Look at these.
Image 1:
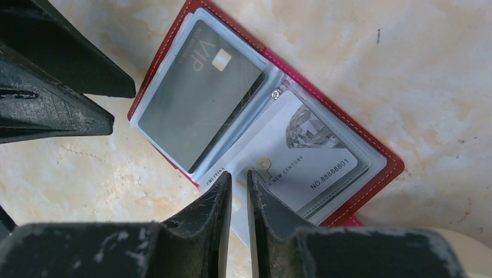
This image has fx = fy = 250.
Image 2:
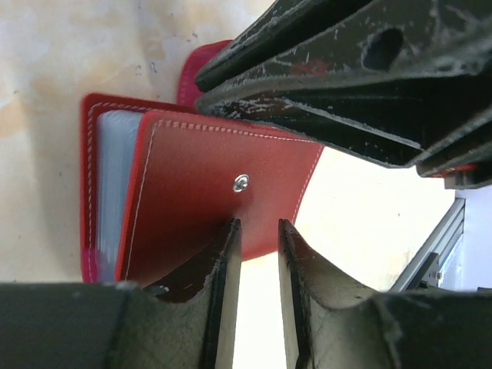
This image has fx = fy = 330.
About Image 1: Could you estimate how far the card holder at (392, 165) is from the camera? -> ~135 millimetres
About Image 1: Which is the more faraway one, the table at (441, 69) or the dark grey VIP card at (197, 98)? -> the dark grey VIP card
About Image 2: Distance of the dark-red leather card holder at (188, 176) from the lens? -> ~114 millimetres
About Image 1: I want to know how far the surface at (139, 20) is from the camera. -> ~173 millimetres
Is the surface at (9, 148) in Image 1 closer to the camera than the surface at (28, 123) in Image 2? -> nope
